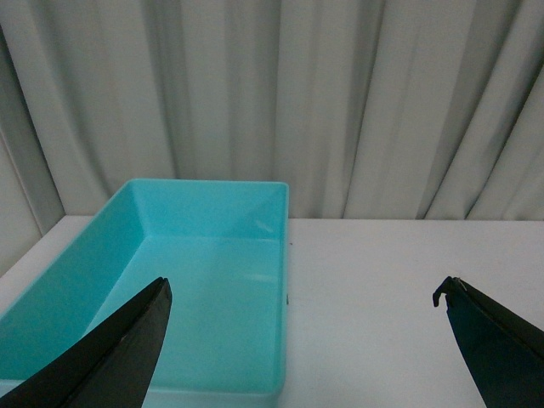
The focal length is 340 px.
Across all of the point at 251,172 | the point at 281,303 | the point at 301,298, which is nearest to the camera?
the point at 281,303

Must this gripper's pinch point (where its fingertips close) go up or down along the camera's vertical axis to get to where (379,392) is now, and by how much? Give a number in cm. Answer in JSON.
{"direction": "down", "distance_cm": 16.4}

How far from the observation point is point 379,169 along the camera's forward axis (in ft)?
1.78

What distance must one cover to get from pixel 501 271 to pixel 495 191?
5.66 inches

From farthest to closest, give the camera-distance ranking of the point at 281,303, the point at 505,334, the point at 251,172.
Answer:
the point at 251,172, the point at 281,303, the point at 505,334

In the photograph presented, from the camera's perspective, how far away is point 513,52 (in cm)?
43.8

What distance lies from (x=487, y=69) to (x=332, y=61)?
0.716 feet

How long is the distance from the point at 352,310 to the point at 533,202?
1.336 feet

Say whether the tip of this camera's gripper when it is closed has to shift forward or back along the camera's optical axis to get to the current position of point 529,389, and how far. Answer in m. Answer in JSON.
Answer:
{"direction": "back", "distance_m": 0.030}

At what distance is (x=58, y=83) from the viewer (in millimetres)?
467

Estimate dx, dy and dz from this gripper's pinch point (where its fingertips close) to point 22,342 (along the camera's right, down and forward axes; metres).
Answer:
(-0.233, 0.099, 0.201)

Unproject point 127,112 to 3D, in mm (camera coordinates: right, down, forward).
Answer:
(-206, -138, 484)

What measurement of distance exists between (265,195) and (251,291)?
142 millimetres

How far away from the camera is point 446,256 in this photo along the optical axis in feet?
1.73

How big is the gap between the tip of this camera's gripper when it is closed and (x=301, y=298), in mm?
357

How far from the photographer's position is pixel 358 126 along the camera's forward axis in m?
0.51

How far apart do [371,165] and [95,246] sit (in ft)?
1.35

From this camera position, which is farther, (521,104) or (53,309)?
(521,104)

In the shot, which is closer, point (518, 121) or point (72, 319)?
point (72, 319)

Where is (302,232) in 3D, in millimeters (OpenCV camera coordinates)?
(51, 40, 568)

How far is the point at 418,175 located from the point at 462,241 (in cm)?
13.3

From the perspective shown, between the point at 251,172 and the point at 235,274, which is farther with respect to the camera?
the point at 251,172

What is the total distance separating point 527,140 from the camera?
19.82 inches

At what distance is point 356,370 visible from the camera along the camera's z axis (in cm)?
35.9

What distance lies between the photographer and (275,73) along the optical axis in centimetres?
47.6

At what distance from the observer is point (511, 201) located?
22.83 inches

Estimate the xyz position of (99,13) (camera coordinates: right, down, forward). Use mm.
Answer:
(-213, -242, 415)
